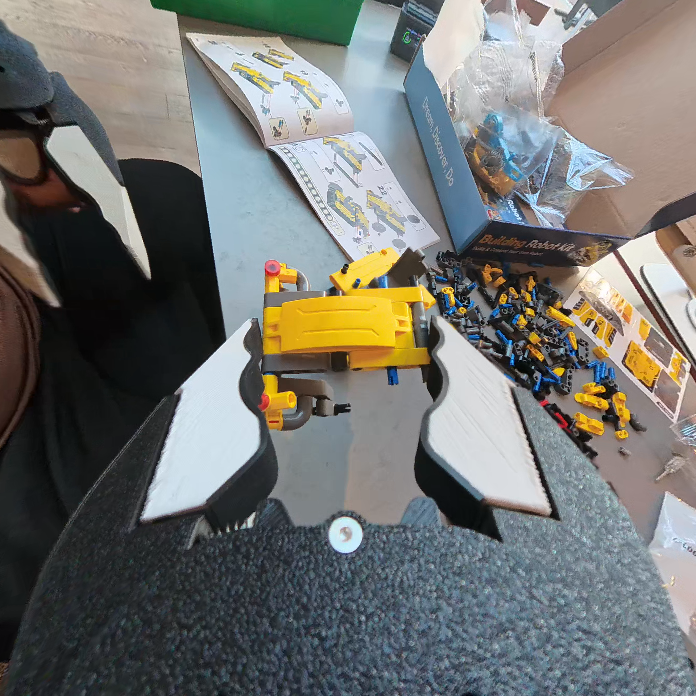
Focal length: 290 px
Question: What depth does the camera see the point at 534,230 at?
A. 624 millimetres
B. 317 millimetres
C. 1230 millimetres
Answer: B.

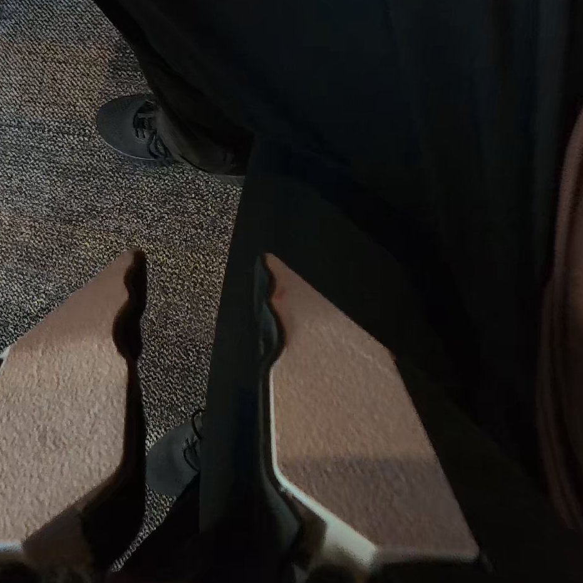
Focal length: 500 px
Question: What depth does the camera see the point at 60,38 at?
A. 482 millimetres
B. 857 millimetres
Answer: B.

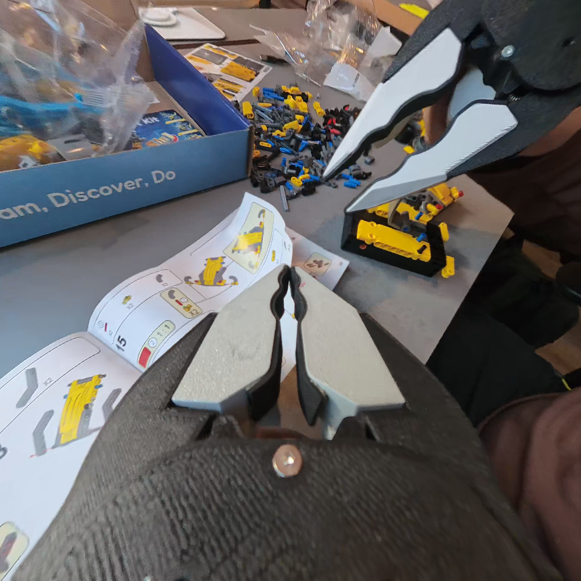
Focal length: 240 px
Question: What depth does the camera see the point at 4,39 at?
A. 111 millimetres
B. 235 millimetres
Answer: A.

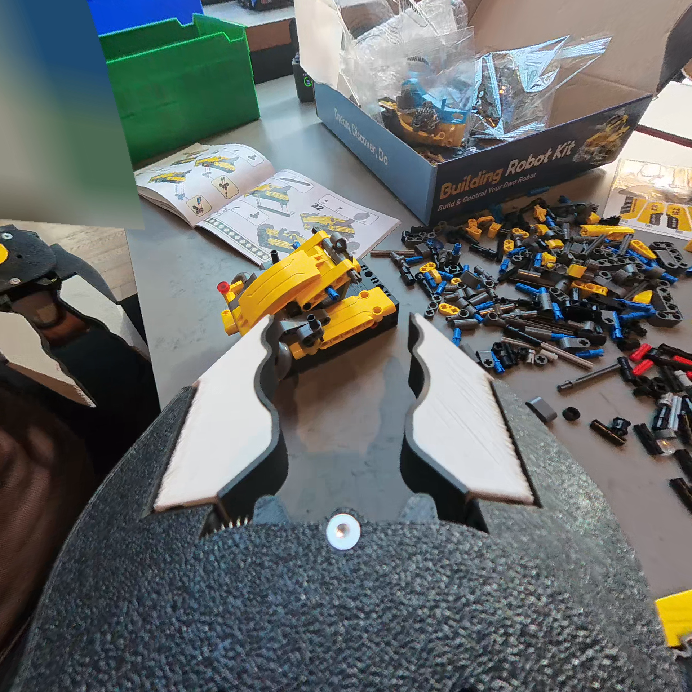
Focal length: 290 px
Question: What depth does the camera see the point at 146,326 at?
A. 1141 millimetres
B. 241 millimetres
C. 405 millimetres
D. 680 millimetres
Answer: B.

